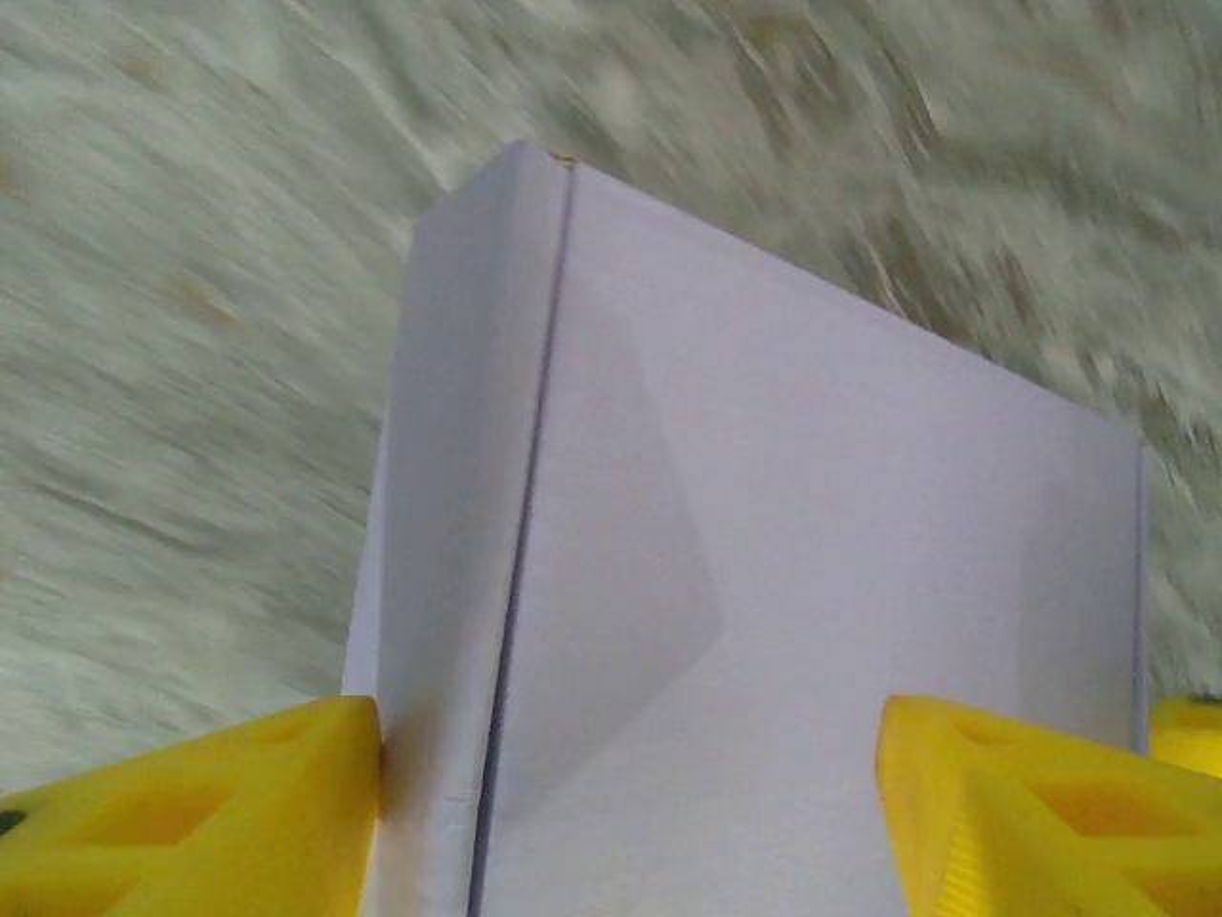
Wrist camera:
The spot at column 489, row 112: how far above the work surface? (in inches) roughly 0.0 inches
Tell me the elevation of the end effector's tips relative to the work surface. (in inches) roughly 3.6 inches
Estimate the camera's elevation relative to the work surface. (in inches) roughly 6.8 inches
